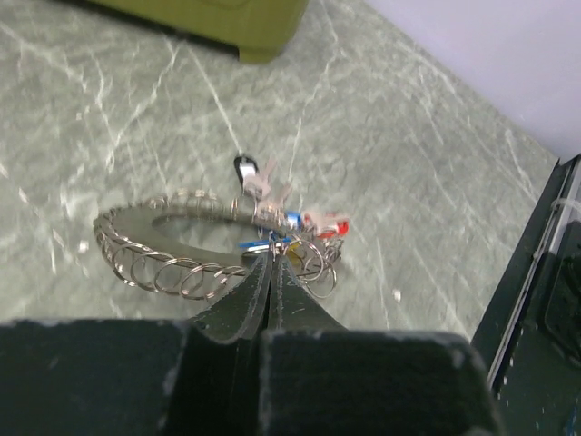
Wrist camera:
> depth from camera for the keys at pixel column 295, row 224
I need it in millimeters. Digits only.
298
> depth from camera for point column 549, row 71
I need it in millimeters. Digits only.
537
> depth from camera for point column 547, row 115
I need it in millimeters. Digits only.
566
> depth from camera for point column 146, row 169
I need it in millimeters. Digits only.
286
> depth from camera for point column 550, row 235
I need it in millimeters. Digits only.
426
